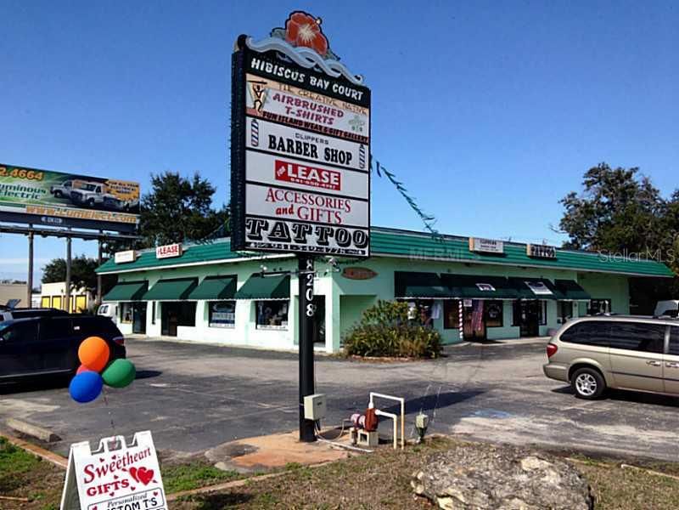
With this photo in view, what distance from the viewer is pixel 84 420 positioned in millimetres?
10859

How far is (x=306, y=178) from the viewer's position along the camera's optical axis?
29.5ft

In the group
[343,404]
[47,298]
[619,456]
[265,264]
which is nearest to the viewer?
[619,456]

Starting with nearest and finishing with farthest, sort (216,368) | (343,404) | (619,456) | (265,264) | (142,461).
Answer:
(142,461), (619,456), (343,404), (216,368), (265,264)

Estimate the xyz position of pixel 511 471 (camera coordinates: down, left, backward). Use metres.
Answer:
(1.91, -1.52, -5.43)

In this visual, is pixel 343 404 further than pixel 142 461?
Yes

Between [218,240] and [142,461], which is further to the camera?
[218,240]

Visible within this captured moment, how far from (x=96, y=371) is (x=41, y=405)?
837 centimetres

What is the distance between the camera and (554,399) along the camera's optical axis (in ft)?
40.8

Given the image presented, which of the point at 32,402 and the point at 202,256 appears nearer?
the point at 32,402

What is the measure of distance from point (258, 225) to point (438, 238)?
1903 cm

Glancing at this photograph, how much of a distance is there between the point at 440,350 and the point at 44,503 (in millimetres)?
17696

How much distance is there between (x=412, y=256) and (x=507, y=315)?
8994mm

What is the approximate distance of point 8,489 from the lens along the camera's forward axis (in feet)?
21.0

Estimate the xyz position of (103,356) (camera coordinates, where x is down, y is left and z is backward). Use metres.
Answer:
(0.91, 2.13, -5.54)

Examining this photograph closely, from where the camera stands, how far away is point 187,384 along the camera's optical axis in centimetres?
1535

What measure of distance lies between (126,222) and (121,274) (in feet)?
40.3

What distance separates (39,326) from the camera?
49.4ft

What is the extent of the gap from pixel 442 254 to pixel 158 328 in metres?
17.8

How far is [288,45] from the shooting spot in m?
8.84

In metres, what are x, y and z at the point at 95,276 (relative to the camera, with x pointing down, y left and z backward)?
(2.06, 23.25, -58.53)

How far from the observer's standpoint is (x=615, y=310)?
4206 cm

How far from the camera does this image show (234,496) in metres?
5.78
